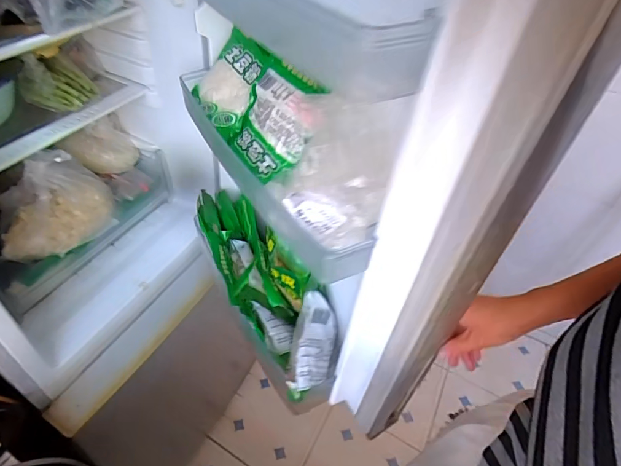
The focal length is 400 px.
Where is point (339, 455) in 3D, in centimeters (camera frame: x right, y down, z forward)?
(7.9, 65.5, 125.9)

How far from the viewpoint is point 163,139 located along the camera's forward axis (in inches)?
31.39

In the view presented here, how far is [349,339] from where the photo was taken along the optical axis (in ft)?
1.689

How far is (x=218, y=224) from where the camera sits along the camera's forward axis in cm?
67.2

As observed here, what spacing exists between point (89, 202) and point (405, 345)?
2.014 feet

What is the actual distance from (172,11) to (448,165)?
52.6cm

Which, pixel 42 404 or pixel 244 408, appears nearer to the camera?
pixel 42 404

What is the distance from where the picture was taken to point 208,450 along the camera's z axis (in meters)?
1.197

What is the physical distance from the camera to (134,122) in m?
0.816

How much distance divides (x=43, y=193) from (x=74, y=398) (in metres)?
0.350

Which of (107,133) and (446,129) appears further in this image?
(107,133)

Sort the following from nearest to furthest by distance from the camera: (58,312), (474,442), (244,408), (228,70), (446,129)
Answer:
(446,129) → (474,442) → (228,70) → (58,312) → (244,408)

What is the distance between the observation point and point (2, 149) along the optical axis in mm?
561

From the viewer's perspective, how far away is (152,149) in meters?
0.831

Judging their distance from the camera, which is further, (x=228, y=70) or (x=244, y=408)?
(x=244, y=408)

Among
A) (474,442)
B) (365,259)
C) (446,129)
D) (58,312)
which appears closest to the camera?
(446,129)

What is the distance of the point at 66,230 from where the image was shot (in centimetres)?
69.7

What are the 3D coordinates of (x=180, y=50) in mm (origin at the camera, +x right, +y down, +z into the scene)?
(-226, -317, 652)

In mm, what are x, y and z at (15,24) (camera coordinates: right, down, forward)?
(-423, -298, 520)

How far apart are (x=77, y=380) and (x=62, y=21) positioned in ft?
1.825

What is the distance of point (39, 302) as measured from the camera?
0.688 metres

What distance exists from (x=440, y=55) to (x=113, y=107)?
62.8 centimetres

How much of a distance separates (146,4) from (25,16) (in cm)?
17.5
